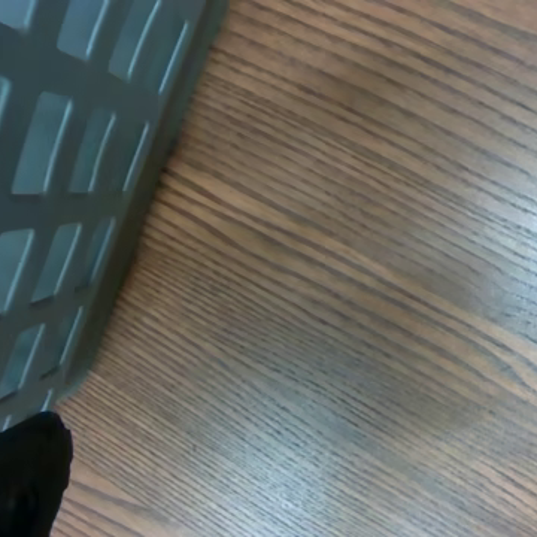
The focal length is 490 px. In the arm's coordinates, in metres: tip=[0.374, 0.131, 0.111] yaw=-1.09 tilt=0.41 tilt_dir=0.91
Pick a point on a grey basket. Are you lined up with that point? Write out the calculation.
Grey basket: pixel (18, 96)
Going straight down, the gripper lands at: (373, 324)
Error right in the image ≈ -0.084 m
Error up in the image ≈ 0.074 m
Image right, in the arm's axes = (cos(yaw), sin(yaw)) = (cos(-1.09), sin(-1.09)) = (0.462, -0.887)
Image up, in the arm's axes = (-sin(yaw), cos(yaw)) = (0.887, 0.462)
Move = error right × image right + error up × image up = -0.084 × (0.462, -0.887) + 0.074 × (0.887, 0.462) = (0.027, 0.109) m
Goal = tip + move = (0.374, 0.131) + (0.027, 0.109) = (0.401, 0.240) m
Distance to move = √(0.027² + 0.109²) = 0.112 m
Lined up (within 0.02 m)? 0.112 ≥ 0.02, so no
